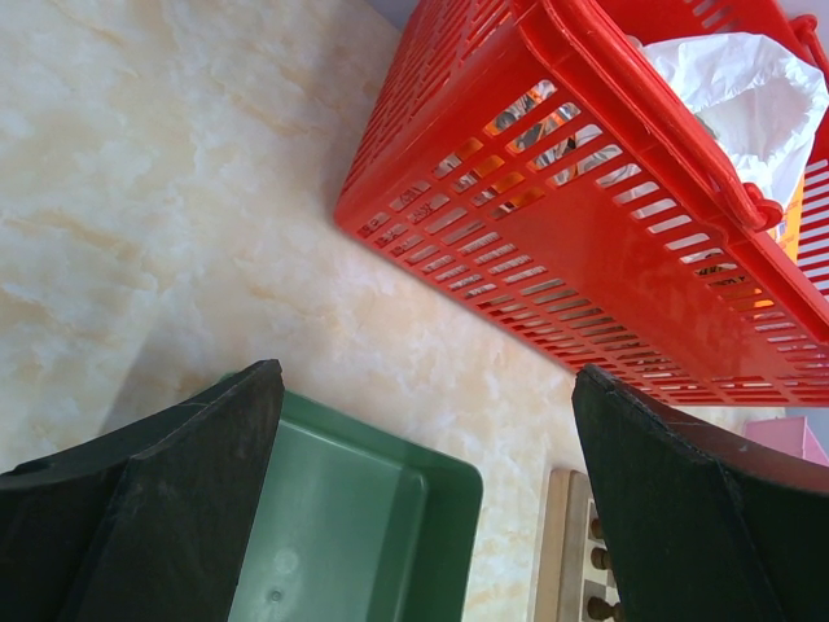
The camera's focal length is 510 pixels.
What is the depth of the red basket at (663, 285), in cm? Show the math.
Physical size ≈ 24.6 cm
Edges: (340, 202), (770, 202)
Size in the image = 770 − 340 = 430 px
Distance from the camera = focal length × physical size / size in the image = 510 × 24.6 / 430 = 29.2 cm
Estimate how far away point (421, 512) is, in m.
0.355
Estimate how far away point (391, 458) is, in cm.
34.9
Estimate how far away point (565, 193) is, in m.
0.266
